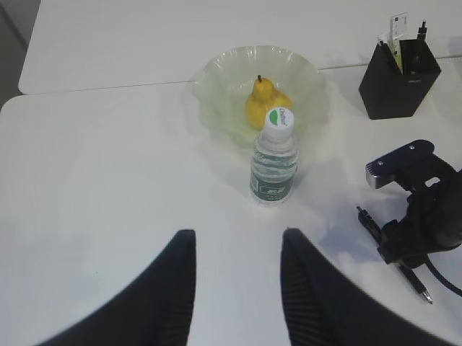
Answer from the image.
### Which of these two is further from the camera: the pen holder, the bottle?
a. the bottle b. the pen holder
b

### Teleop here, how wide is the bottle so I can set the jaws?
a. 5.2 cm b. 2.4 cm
a

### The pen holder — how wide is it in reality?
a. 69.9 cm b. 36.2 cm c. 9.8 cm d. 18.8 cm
c

